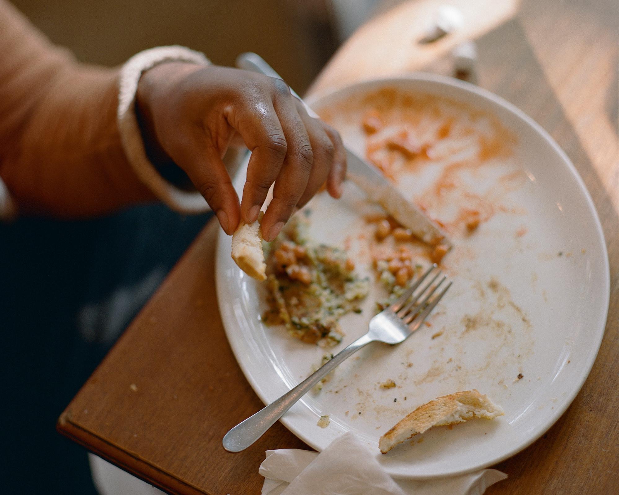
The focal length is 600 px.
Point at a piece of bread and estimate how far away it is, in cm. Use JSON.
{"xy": [440, 416], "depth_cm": 36.3}
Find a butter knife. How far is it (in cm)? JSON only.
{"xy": [366, 174], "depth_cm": 47.7}
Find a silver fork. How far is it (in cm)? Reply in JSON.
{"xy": [377, 333], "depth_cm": 40.9}
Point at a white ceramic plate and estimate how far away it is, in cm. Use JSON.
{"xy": [473, 299], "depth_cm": 42.1}
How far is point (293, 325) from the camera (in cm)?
42.6
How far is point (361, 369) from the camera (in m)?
0.403
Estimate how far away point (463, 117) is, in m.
0.510
